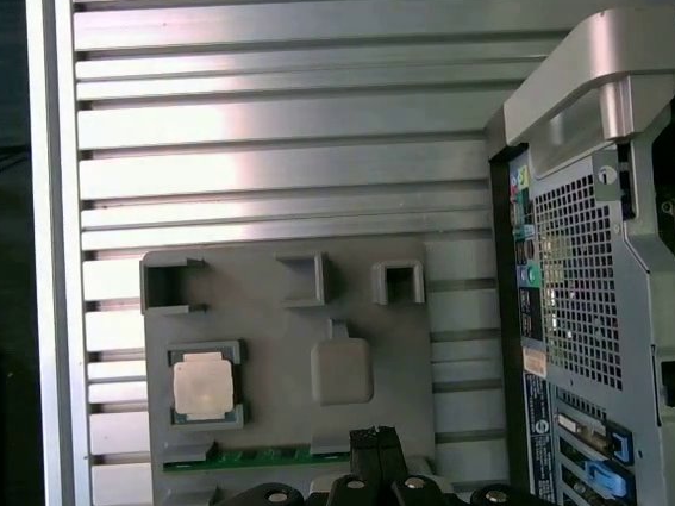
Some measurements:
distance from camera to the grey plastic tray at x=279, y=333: 36 cm
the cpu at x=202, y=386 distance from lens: 34 cm
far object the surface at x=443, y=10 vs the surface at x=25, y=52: the surface at x=25, y=52
